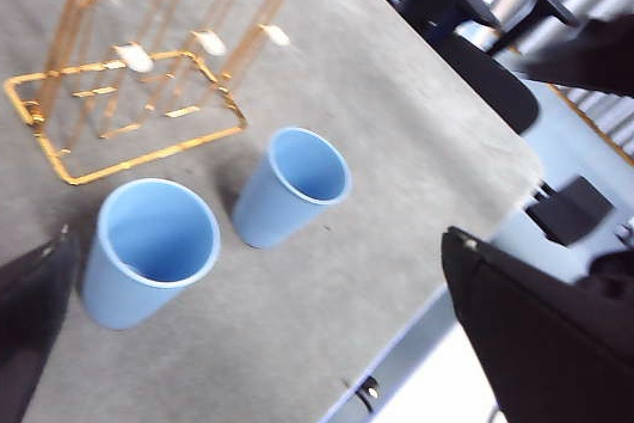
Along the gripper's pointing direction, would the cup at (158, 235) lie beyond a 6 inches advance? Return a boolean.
True
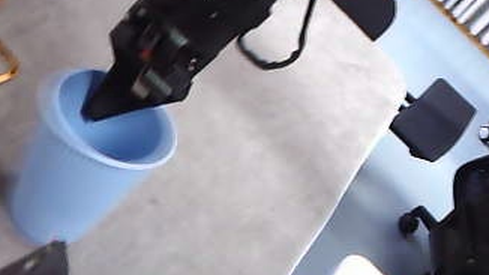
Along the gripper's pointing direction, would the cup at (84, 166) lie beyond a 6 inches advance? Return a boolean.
True
